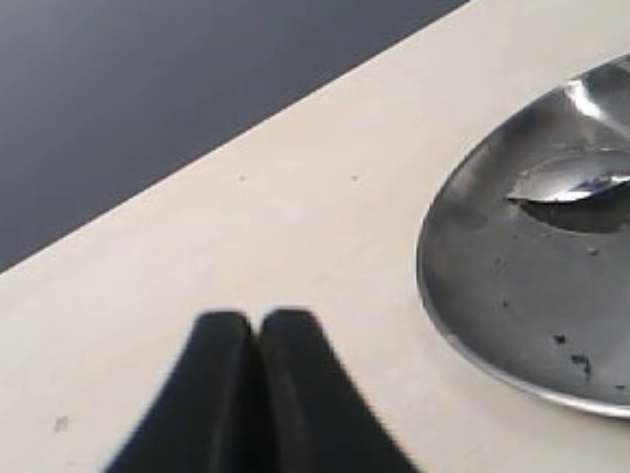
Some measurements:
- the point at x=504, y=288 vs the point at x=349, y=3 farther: the point at x=349, y=3
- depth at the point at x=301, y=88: 106.1 centimetres
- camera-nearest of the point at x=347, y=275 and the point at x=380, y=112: the point at x=347, y=275
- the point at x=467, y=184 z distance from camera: 52.7 centimetres
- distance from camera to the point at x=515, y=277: 46.8 centimetres
